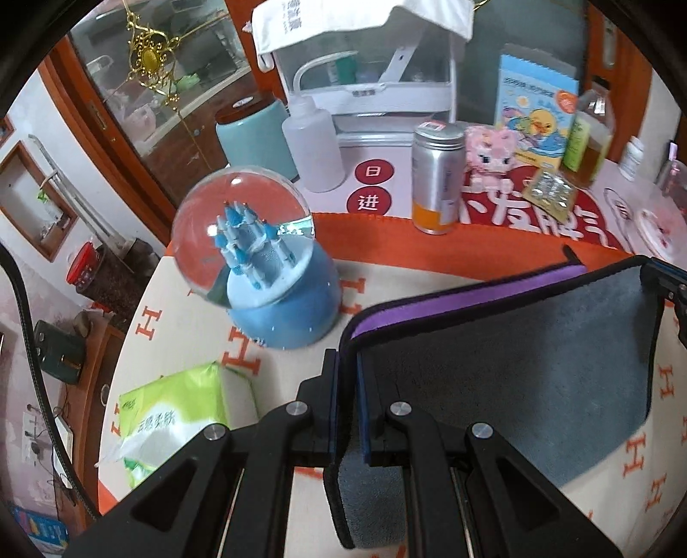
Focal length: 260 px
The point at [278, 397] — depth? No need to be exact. Around 22 cm
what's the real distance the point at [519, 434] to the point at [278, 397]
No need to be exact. Around 20 cm
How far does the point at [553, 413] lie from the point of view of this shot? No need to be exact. Around 15 cm
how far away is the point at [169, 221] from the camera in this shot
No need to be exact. Around 97 cm
